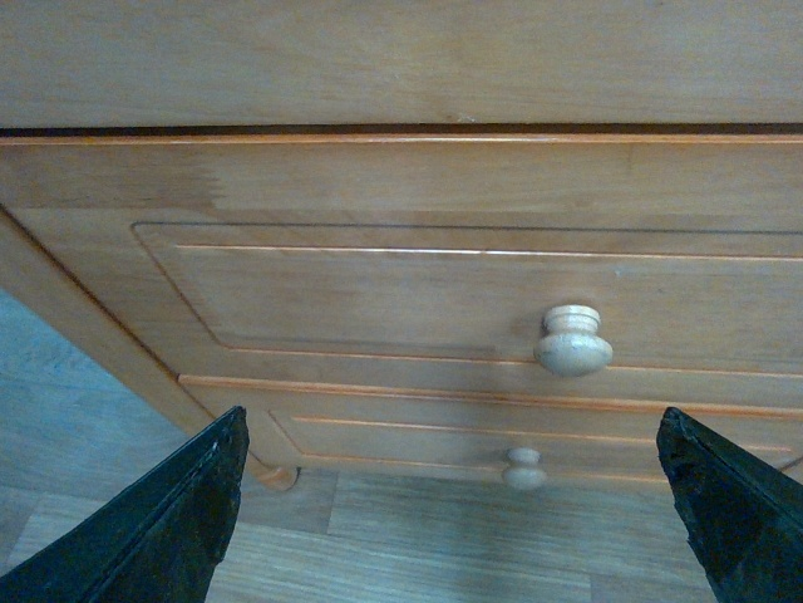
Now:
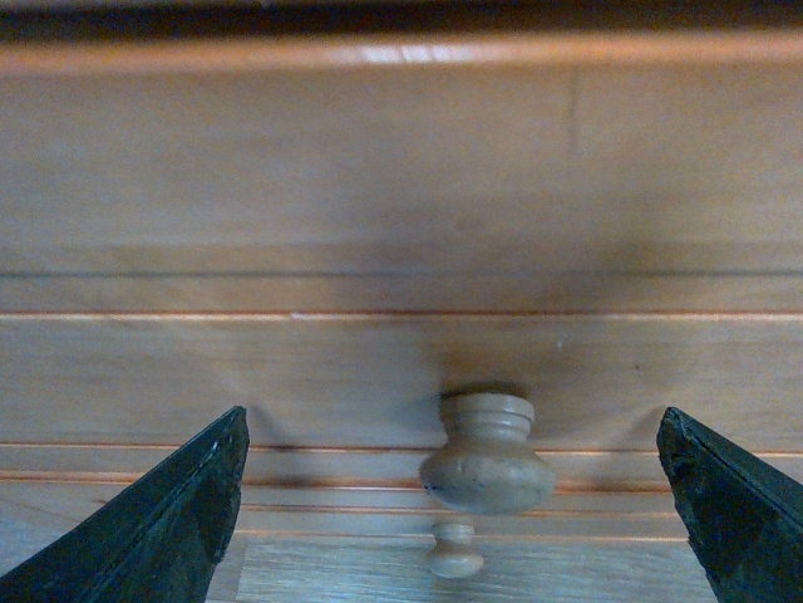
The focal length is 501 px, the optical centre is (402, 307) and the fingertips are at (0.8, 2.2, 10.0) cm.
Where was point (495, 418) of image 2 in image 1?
[579, 318]
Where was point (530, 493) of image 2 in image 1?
[599, 355]
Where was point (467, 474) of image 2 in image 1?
[565, 342]
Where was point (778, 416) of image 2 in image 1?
[749, 333]
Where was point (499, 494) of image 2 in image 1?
[583, 354]
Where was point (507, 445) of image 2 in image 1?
[586, 331]
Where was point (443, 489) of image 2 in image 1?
[551, 352]
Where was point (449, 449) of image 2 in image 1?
[552, 333]
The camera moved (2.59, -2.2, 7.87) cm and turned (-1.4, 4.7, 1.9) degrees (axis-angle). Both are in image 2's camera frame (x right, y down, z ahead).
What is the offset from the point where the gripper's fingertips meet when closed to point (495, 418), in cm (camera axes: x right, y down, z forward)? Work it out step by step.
In image 1: (579, 318)
Lens distortion: small
With the camera's turn undone = (579, 318) rotated by (1.4, -4.7, -1.9) degrees = (534, 301)
Parallax in y = 301 - 418 = -117 px
Pixels from centre = 301 - 307 = -6 px
Depth = (focal length * move down - pixels from centre * move ahead) / parallax = (501 * (-2.2) - (-6) * 7.87) / (-117) = (-1102.2 - (-47.22)) / (-117) = -1054.98 / (-117) = 9.0 cm
Right of the camera = (x - centre x) * depth / focal length = (495 - 402) * 9.0 / 501 = 1.7 cm
Down from the camera = (y - centre y) * depth / focal length = (418 - 307) * 9.0 / 501 = 2.0 cm
Offset = (right, down, depth) - fingertips = (1.7, 2.0, 9.0) - (0.8, 2.2, 10.0) = (0.9, -0.2, -1.0) cm
Between the fingers? yes
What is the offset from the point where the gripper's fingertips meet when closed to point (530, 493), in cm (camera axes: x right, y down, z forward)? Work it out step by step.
In image 1: (599, 355)
Lens distortion: small
With the camera's turn undone = (599, 355) rotated by (1.4, -4.7, -1.9) degrees = (554, 336)
Parallax in y = 336 - 493 = -157 px
Pixels from centre = 336 - 307 = 29 px
Depth = (focal length * move down - pixels from centre * move ahead) / parallax = (501 * (-2.2) - 29 * 7.87) / (-157) = (-1102.2 - 228.23) / (-157) = -1330.43 / (-157) = 8.5 cm
Right of the camera = (x - centre x) * depth / focal length = (530 - 402) * 8.5 / 501 = 2.2 cm
Down from the camera = (y - centre y) * depth / focal length = (493 - 307) * 8.5 / 501 = 3.2 cm
Offset = (right, down, depth) - fingertips = (2.2, 3.2, 8.5) - (0.8, 2.2, 10.0) = (1.4, 1.0, -1.5) cm
Between the fingers? yes
